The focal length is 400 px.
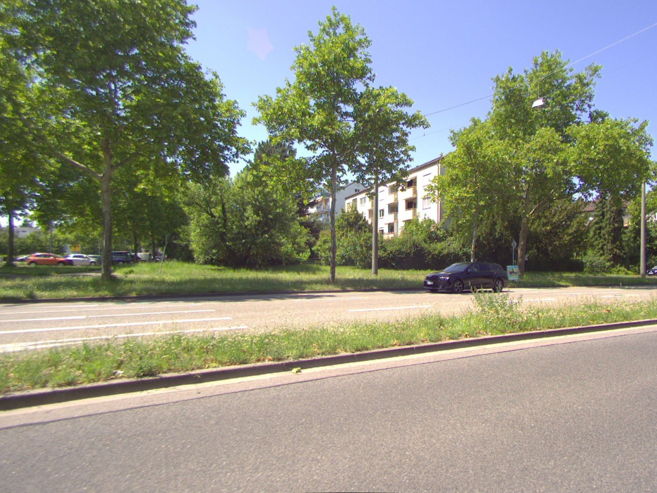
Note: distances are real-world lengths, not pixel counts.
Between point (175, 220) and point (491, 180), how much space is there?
42.7 meters

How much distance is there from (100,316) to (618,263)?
60.5m

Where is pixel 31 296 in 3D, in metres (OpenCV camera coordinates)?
(-9.56, 1.53, 13.64)

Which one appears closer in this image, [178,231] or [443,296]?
[443,296]

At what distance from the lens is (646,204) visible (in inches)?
1481

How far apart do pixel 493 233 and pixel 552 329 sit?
35300 millimetres

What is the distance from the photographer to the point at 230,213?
35158 mm

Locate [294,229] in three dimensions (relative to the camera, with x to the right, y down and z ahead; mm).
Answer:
(-3642, -1774, 43959)

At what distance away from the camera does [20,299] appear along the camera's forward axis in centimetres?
1266

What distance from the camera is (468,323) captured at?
6.98 meters

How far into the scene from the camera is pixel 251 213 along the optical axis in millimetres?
33819

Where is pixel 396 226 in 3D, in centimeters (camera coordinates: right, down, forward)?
(967, -270, 5692)

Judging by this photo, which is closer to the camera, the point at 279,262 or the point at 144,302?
the point at 144,302

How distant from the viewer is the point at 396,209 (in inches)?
2240

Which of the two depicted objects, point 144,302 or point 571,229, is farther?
point 571,229

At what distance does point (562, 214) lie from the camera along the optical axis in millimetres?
42564

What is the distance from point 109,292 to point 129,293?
25.0 inches

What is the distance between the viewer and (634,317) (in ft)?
28.6

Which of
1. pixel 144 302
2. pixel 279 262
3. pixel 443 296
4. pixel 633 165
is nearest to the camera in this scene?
pixel 144 302

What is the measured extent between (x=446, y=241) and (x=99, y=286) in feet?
124

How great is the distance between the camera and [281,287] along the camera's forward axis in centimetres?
1762

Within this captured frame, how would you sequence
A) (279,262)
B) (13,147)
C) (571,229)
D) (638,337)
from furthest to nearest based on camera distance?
1. (571,229)
2. (279,262)
3. (13,147)
4. (638,337)

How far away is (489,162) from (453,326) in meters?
20.2
